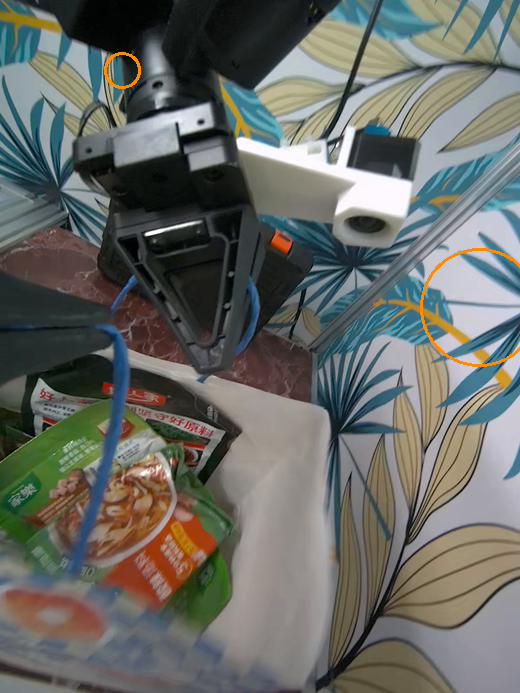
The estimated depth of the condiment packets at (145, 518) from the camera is 28.1 cm.
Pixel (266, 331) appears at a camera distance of 82.8 cm.
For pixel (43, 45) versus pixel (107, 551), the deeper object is pixel (43, 45).
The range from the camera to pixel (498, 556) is 32.7 cm.
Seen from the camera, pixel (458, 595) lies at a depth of 34.1 cm.
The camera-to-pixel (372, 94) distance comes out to 49.0 cm.
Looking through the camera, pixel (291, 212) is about 16.3 cm away.
